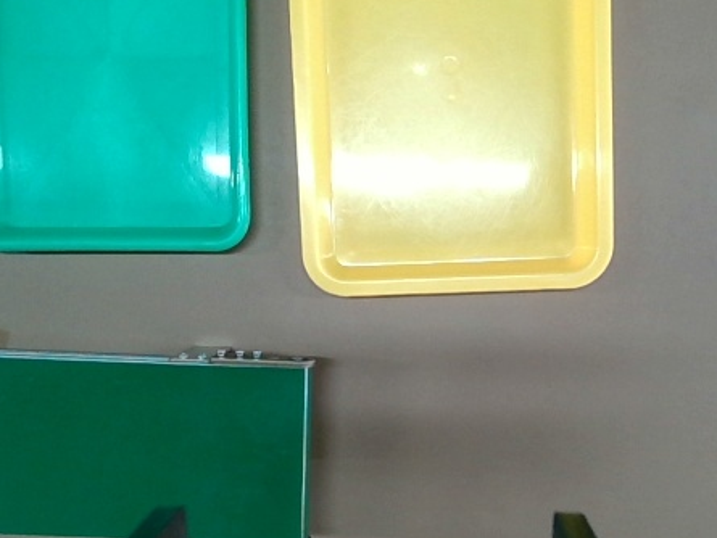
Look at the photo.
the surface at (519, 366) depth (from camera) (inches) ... 21.6
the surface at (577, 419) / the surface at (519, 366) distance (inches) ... 2.9
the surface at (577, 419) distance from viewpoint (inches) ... 21.5
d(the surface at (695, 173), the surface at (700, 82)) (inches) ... 3.1
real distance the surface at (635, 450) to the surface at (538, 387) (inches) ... 4.2
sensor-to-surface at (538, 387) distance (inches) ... 21.6
